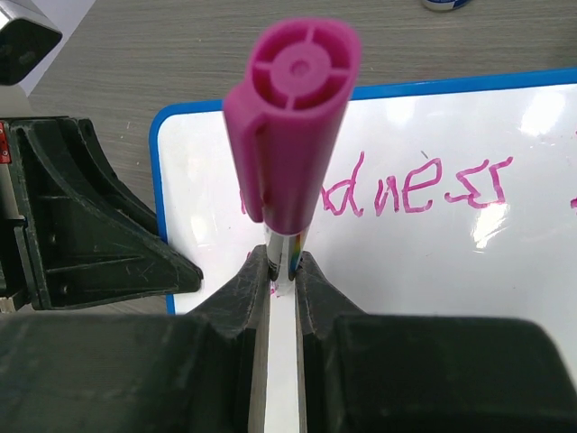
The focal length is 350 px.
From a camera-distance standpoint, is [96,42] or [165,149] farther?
[96,42]

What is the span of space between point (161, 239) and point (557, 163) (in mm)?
206

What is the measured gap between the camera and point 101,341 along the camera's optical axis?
1.30 inches

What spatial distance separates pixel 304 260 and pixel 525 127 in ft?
0.33

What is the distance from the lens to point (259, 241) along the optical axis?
0.19 meters

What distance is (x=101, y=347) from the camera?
3.3 cm

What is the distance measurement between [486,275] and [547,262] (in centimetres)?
2.3

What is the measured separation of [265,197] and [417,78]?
311mm

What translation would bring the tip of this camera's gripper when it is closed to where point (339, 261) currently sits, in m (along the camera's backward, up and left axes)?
(-0.025, -0.004, -0.027)

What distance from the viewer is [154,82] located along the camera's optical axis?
44.4 centimetres

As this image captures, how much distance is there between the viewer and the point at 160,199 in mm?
216

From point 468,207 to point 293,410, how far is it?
15.4 centimetres

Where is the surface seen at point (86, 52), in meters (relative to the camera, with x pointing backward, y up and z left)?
(-0.530, 0.248, 0.309)

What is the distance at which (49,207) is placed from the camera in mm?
180

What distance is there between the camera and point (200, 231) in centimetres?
20.9

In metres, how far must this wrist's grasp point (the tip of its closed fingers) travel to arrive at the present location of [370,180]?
0.05

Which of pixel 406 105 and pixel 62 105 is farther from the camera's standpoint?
pixel 62 105

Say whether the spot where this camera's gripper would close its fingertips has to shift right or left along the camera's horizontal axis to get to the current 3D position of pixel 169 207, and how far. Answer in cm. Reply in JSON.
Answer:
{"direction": "left", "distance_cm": 7.1}

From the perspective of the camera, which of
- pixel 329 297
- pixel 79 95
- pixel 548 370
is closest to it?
pixel 548 370

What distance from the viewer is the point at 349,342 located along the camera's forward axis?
0.115 feet

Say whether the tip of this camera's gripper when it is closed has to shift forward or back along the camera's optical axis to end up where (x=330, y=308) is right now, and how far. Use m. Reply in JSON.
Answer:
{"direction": "back", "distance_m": 0.064}

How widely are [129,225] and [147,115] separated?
10.76 inches

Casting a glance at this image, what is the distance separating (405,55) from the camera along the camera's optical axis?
0.34 metres

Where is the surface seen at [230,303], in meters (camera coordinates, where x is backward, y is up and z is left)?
(-0.088, -0.022, 0.015)

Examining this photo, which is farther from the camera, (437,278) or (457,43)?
(457,43)

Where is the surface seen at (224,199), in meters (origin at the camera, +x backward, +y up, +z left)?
(-0.197, 0.009, 0.037)

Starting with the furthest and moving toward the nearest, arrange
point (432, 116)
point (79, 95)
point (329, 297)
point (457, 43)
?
point (79, 95)
point (457, 43)
point (432, 116)
point (329, 297)
